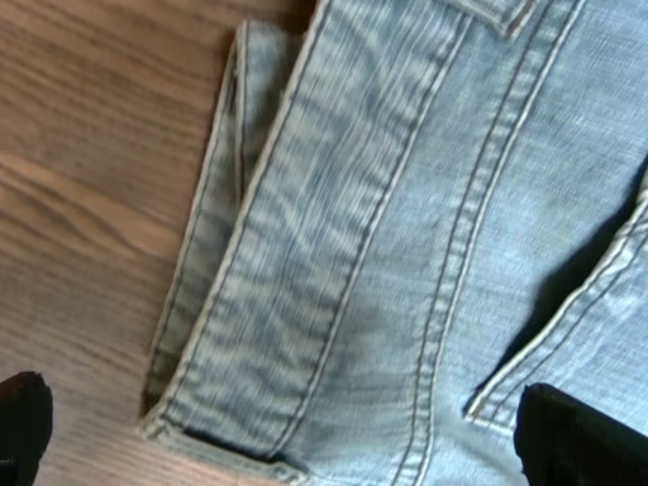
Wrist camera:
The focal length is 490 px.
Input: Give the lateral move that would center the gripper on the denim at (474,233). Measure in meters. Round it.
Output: 0.07m to the right
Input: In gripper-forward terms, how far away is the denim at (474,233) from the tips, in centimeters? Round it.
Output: roughly 10cm
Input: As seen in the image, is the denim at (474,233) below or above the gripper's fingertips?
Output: above
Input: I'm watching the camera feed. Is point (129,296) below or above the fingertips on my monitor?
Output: above
